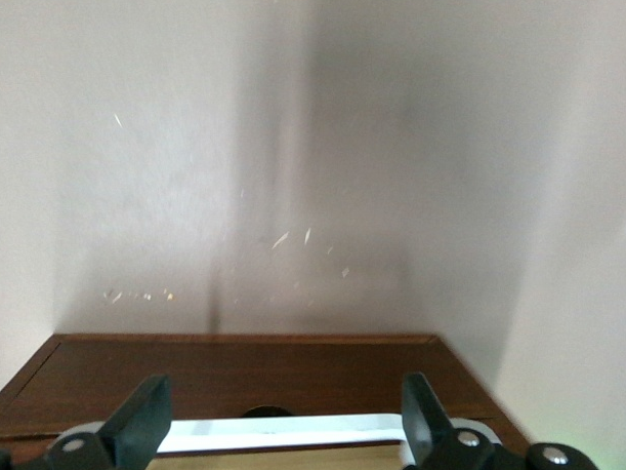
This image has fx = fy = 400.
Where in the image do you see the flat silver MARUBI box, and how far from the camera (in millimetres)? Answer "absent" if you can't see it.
absent

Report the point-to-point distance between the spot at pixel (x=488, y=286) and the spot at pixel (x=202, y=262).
Approximately 263 millimeters

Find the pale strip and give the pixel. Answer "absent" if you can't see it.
(x=288, y=431)

